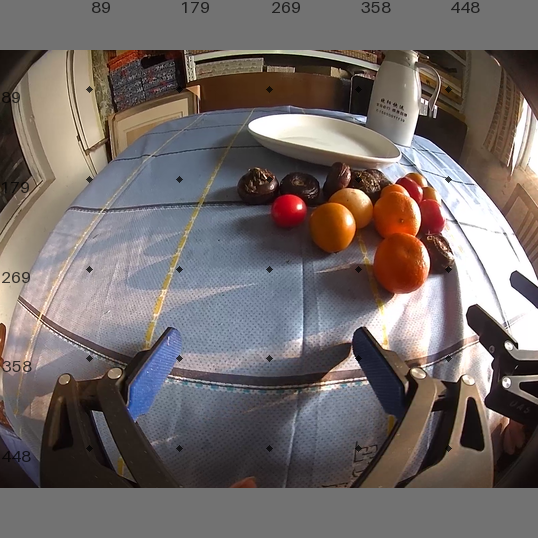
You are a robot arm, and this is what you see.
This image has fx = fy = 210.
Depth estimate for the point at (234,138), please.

33.3 centimeters

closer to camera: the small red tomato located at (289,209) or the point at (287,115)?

the small red tomato located at (289,209)

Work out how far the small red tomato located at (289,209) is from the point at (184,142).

32.4 centimeters

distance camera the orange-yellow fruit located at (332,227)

14.4 centimeters

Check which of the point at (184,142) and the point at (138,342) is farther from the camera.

the point at (184,142)

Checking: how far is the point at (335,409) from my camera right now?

9.2 centimeters

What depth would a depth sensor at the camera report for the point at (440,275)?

14.8 centimeters

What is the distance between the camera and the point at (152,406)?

9.0 centimeters

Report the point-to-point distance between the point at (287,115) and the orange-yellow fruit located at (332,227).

34.5 centimeters

